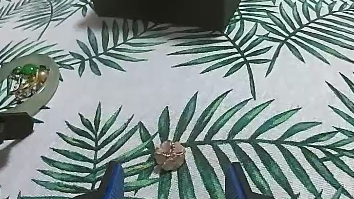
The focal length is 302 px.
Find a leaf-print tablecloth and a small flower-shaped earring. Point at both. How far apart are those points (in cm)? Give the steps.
Leaf-print tablecloth: pixel (347, 139), depth ≈ 14.6 cm
Small flower-shaped earring: pixel (170, 154), depth ≈ 14.6 cm
Difference in the image plane ≈ 9.8 cm
Depth difference = 14.6 − 14.6 = 0.0 cm
Straight-line distance = √(difference in the image plane² + depth difference²) = √(9.8² + 0.0²) = 9.8 cm
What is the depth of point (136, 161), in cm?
15.5
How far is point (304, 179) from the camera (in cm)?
13.4
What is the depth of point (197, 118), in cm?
17.2
